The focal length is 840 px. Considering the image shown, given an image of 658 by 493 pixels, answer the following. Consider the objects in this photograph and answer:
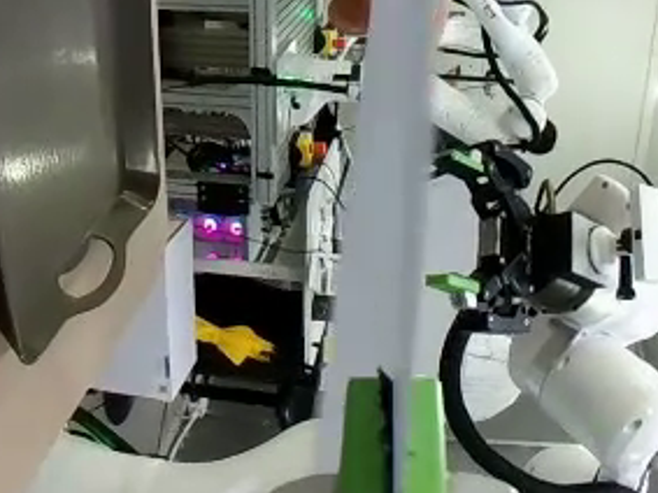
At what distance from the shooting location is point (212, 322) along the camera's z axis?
270.8 cm

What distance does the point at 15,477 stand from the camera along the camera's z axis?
60.2 cm

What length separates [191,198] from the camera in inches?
92.90

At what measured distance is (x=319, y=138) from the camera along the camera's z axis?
99.98 inches

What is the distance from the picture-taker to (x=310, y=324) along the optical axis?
2510 mm

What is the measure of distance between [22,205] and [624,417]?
534mm

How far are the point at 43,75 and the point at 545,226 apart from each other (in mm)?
405

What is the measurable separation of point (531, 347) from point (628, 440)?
5.32 inches

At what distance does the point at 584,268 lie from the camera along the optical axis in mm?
646

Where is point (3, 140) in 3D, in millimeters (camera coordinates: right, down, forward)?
(-219, -67, 532)

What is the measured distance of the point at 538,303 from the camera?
27.16 inches

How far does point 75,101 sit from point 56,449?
0.41m

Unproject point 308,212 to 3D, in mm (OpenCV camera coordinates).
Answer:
(-60, -95, 2377)

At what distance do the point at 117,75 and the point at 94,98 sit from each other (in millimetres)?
45

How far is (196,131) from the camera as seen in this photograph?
2580mm

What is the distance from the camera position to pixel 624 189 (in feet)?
2.16

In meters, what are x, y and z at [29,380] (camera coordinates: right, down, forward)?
(-0.231, 0.106, 0.618)
